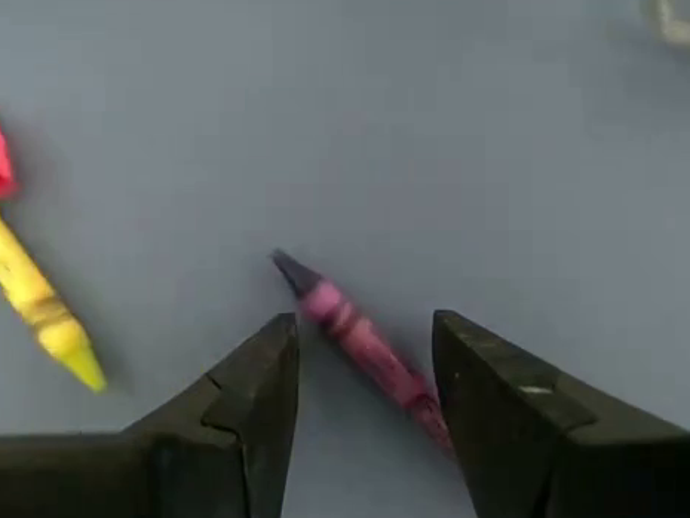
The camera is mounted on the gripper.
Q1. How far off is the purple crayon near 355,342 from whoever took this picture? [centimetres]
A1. around 11.5 centimetres

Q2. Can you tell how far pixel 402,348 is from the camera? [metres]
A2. around 0.123 metres

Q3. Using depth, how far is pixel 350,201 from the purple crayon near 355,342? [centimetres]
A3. around 3.7 centimetres

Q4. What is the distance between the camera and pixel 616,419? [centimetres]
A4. around 6.3 centimetres

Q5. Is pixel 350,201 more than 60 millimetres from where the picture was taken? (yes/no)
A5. yes

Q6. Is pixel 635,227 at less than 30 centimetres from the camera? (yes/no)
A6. yes

